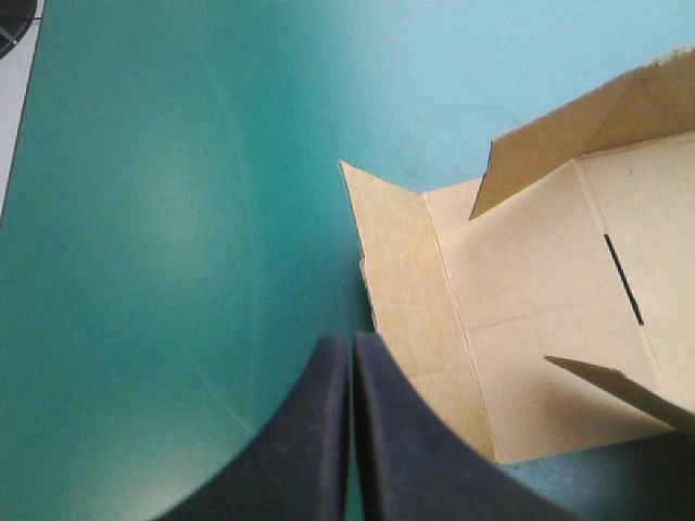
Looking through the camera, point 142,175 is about 0.422 m away.
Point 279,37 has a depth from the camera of 0.465 m.
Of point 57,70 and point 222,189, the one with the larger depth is point 57,70.
